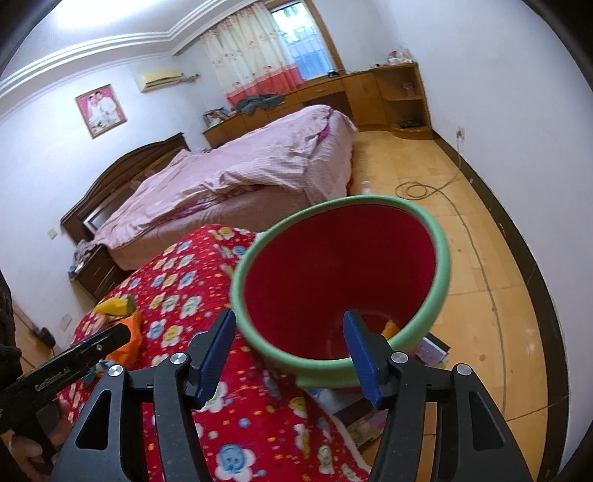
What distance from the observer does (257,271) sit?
0.994 ft

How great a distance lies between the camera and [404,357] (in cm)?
7.3

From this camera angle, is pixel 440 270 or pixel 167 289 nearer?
pixel 440 270

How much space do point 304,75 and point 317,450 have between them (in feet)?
12.40

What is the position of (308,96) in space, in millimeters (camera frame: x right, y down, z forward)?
(232, -2052, 2476)

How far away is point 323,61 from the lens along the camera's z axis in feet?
8.02

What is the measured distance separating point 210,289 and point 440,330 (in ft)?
2.37

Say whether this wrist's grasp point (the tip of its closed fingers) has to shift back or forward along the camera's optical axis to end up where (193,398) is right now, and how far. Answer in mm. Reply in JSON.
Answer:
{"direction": "back", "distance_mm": 68}

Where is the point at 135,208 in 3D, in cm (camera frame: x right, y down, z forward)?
(-141.4, -41.0, 170.5)

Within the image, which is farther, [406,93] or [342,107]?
[342,107]

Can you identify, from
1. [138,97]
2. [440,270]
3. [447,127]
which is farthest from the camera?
[138,97]

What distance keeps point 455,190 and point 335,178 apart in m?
0.79

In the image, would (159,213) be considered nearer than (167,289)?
No

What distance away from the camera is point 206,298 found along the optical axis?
0.30 metres

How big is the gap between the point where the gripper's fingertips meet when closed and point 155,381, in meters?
0.09

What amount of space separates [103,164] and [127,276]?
1.32 metres

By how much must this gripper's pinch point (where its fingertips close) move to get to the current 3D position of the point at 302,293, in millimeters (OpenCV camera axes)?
(18, 28, 247)

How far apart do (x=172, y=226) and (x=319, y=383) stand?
1152 millimetres

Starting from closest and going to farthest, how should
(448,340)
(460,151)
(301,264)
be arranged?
(301,264) < (448,340) < (460,151)

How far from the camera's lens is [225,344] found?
3.91 inches

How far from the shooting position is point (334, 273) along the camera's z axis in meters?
0.38

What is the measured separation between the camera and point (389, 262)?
1.095 ft

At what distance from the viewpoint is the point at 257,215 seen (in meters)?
0.88

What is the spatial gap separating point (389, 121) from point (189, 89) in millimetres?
3184

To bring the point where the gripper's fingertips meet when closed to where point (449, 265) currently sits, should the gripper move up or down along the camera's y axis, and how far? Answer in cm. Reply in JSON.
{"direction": "up", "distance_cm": 2.6}

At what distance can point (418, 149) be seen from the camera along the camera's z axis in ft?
5.52

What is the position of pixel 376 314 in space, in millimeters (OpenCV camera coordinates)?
(159, 113, 396)
